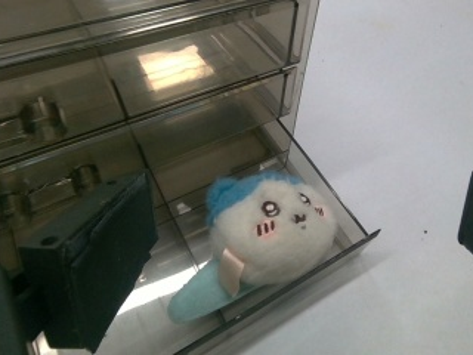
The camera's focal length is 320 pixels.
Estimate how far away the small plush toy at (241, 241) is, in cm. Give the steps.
Physical size ≈ 5.0 cm
Opposite edges: (218, 180), (258, 284)
Apparent size = √((258 − 218)² + (284 − 180)²) = 111 px
Distance from the camera = focal length × physical size ÷ apparent size = 320 × 5.0 ÷ 111 = 14.4 cm
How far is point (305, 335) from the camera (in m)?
0.145
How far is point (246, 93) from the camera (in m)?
0.146
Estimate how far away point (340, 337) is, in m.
0.145
